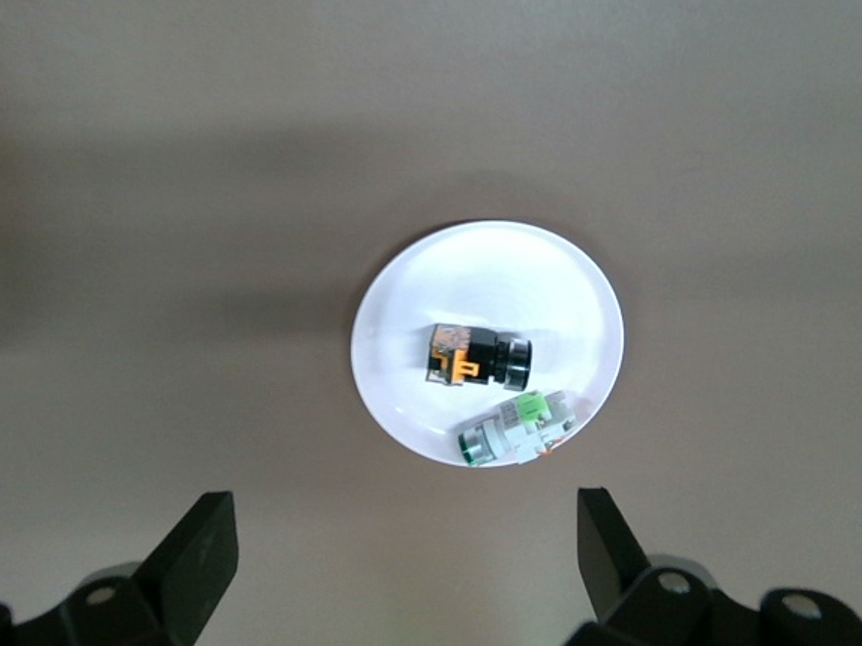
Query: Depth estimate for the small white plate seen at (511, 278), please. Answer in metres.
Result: Approx. 0.390 metres.
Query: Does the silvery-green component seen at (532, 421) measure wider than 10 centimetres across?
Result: No.
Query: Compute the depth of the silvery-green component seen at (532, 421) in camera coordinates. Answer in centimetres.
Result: Approx. 39.7 centimetres.
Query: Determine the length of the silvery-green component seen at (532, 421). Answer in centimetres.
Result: Approx. 8.0 centimetres.
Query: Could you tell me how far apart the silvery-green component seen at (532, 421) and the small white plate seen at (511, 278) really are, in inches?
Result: Approx. 3.9 inches.
